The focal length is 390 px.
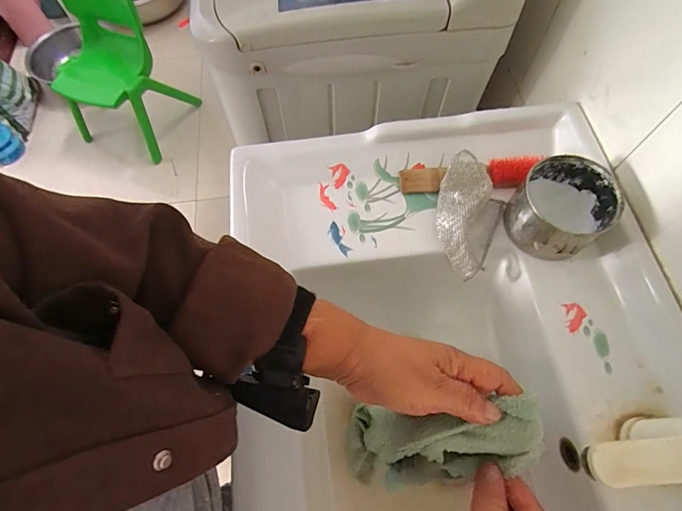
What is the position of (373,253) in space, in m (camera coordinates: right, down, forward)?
(0.040, -0.002, 0.478)

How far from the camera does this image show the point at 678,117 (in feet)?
1.234

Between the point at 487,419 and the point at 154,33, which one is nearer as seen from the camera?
the point at 487,419

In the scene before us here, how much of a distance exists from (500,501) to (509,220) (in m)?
0.306

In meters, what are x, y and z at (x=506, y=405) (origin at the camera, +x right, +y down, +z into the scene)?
(0.116, 0.105, 0.271)

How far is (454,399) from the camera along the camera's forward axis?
27.0 centimetres

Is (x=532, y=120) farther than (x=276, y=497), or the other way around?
(x=532, y=120)

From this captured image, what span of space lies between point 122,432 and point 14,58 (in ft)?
7.915

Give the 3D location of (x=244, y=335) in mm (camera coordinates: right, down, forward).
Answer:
(-66, 55, 265)

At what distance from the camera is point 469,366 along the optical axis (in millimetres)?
284

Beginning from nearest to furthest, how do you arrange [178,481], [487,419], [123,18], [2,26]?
[178,481] → [487,419] → [123,18] → [2,26]

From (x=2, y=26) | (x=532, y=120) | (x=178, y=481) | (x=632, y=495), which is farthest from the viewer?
(x=2, y=26)

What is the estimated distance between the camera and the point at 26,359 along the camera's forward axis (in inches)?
6.32

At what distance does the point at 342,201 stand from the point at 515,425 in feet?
1.065

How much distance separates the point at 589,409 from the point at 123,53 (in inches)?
67.40

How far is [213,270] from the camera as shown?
0.269 metres

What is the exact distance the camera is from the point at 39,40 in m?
1.739

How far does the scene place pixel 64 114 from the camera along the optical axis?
170.5 cm

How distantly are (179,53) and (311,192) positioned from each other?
164.9cm

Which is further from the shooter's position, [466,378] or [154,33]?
[154,33]

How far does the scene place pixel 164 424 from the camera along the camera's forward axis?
0.209m

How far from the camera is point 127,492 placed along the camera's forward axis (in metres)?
0.190

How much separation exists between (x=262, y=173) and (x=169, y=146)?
140.3cm
